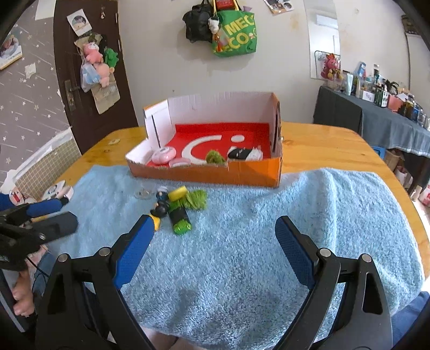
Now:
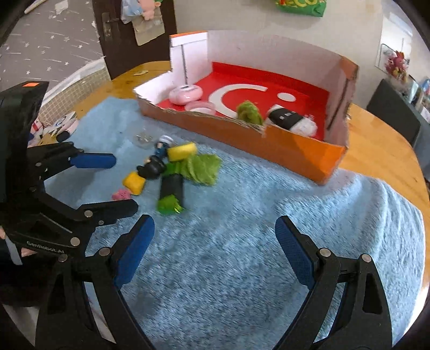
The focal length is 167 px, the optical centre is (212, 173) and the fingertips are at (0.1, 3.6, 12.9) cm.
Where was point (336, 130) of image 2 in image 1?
[277, 150]
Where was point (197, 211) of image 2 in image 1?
[201, 226]
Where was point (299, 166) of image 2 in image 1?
[257, 181]
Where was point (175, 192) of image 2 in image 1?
[184, 217]
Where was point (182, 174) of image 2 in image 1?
[184, 206]
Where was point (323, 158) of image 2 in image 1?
[269, 170]
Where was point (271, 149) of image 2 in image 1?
[235, 176]
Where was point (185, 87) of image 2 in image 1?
[163, 149]
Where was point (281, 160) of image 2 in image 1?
[245, 181]
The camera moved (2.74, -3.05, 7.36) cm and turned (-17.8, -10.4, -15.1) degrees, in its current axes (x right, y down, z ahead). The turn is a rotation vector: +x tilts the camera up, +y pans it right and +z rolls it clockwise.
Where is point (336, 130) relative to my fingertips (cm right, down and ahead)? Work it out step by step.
In image 1: (277, 150)
Lens distortion: too large to triangulate
Depth ≈ 14.7 cm
Right of the camera ≈ 14.0 cm
Down from the camera ≈ -4.9 cm
Offset = (right, down, depth) - fingertips = (14.0, -4.9, 14.7) - (0.1, 3.6, 12.9) = (13.9, -8.5, 1.8) cm
Between the fingers? no
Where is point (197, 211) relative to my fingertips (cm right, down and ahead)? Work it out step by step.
In image 1: (201, 226)
Lens distortion: small
With the camera's turn undone = (201, 226) rotated by (17.8, 10.4, 15.1) degrees = (225, 172)
Parallax in y = 172 - 211 = -39 px
Pixels from centre = 172 - 173 = -1 px
Depth = (focal length × move down - pixels from centre × move ahead) / parallax = (167 × (-3.05) - (-1) × 7.36) / (-39) = (-509.35 - (-7.36)) / (-39) = -501.99 / (-39) = 12.9 cm
Right of the camera = (x - centre x) × depth / focal length = (197 - 212) × 12.9 / 167 = -1.2 cm
Down from the camera = (y - centre y) × depth / focal length = (211 - 173) × 12.9 / 167 = 2.9 cm
Offset = (right, down, depth) - fingertips = (-1.2, 2.9, 12.9) - (0.1, 3.6, 12.9) = (-1.3, -0.7, 0.0) cm
Between the fingers? yes
